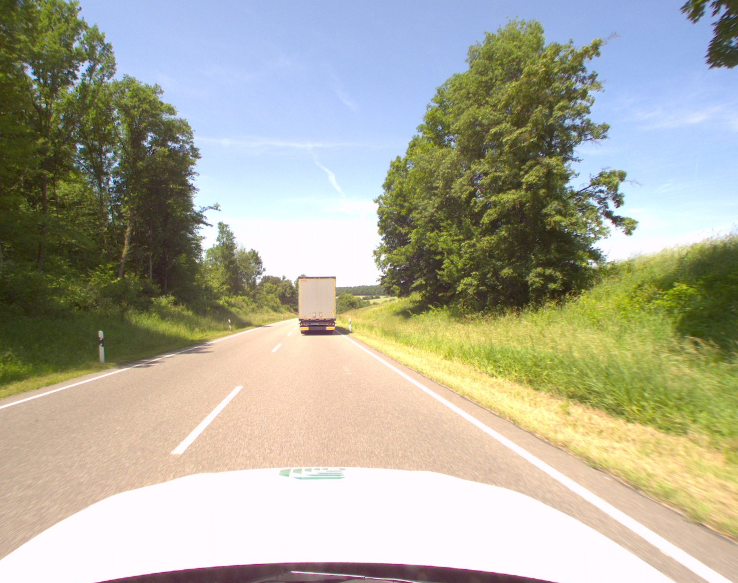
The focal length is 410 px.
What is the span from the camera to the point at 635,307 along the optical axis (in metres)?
12.6

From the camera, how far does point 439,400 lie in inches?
286

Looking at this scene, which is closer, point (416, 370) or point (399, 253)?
point (416, 370)

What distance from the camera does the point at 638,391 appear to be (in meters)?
6.49

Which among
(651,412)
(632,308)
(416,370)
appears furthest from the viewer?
(632,308)

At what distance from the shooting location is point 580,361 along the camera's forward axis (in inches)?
299

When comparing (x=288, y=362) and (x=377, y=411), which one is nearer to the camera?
(x=377, y=411)

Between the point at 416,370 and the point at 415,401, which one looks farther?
the point at 416,370

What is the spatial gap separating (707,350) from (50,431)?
433 inches

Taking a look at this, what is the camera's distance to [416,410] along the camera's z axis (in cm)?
658

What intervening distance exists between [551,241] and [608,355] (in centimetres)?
1728

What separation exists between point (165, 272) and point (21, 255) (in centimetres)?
2275

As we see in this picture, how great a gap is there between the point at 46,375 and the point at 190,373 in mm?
3528

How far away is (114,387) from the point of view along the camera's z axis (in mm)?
8055

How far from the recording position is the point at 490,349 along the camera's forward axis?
1098cm

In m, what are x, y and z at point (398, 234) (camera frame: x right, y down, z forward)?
(2.15, -4.67, 35.94)

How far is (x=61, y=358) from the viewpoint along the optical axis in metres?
13.4

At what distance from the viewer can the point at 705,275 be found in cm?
1220

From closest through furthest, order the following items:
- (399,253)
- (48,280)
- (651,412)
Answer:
(651,412) < (48,280) < (399,253)

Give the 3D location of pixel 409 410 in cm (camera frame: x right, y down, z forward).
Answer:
(58, 185, 656)

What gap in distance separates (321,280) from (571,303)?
15.0 metres

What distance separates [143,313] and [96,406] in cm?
2530

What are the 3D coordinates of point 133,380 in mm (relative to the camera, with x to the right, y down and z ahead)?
(-5506, 2045, 8790)
